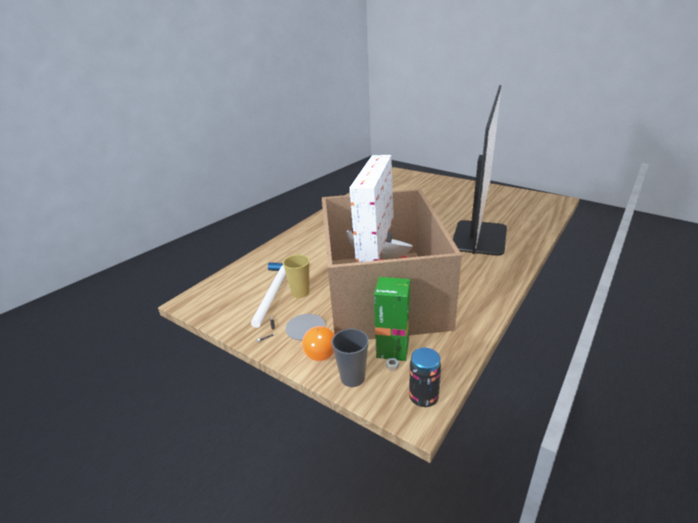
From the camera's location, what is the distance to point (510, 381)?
7.000 ft

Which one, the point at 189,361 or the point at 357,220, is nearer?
the point at 357,220

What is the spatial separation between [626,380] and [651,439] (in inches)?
13.28

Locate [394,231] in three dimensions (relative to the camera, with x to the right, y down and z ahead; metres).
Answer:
(0.145, -0.095, 1.349)

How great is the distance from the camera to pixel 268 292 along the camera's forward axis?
1214 millimetres

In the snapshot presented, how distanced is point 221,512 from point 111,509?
449mm

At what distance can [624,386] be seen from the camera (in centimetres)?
206.6

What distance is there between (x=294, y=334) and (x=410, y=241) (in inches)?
20.02

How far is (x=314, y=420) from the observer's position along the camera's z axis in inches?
78.77

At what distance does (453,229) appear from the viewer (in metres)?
1.524

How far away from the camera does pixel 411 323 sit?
3.420 ft

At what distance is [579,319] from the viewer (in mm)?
2499

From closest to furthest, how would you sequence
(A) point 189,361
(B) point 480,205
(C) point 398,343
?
(C) point 398,343 < (B) point 480,205 < (A) point 189,361

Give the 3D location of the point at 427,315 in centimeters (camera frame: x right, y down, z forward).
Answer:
(19.1, 13.2, 103.4)

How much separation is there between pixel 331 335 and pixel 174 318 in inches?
19.46

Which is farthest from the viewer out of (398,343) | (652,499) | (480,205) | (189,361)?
(189,361)

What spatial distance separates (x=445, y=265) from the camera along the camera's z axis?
0.962 m

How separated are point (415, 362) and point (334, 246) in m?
0.611

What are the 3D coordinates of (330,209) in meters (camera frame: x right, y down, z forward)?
(-0.057, -0.157, 1.291)

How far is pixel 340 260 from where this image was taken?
1.383 metres

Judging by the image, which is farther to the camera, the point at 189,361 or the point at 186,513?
the point at 189,361

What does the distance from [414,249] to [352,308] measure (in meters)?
0.462
